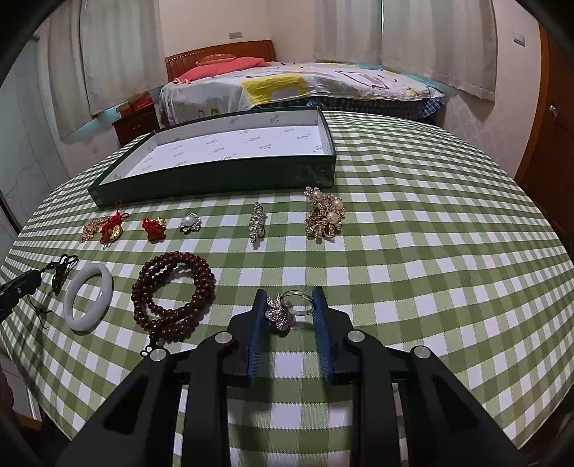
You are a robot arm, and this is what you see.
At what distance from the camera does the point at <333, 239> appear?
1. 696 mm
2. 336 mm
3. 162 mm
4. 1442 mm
3.
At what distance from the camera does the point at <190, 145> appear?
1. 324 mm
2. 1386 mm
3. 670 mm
1.
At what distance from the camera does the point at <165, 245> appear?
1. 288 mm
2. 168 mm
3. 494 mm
2.
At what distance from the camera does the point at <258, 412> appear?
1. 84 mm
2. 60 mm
1.
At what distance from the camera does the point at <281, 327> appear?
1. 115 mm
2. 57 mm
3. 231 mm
1.
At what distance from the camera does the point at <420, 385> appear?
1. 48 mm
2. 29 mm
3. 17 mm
1.
